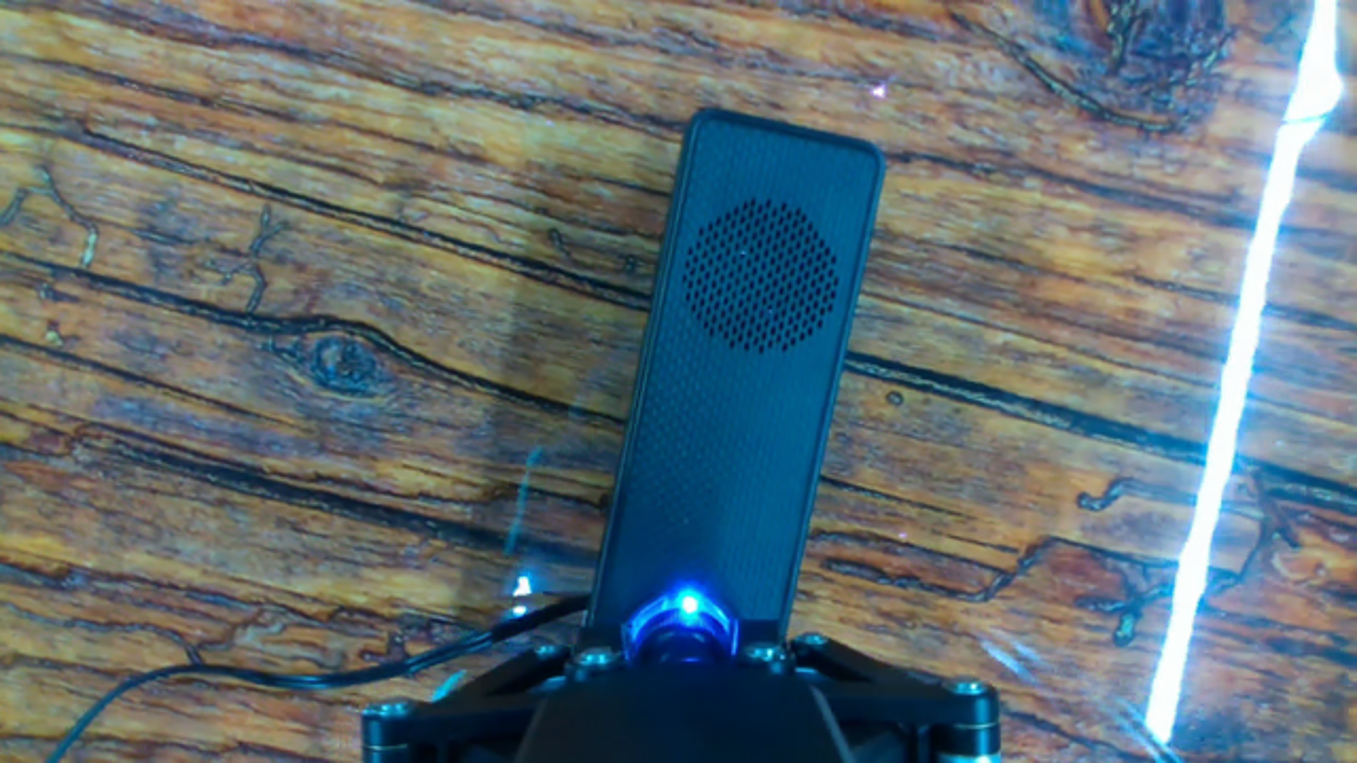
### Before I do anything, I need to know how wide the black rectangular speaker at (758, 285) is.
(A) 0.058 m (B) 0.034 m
(A) 0.058 m

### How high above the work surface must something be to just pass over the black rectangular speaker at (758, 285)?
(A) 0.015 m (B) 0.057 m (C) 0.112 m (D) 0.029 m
(B) 0.057 m

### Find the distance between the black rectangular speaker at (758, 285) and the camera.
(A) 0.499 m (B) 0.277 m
(B) 0.277 m

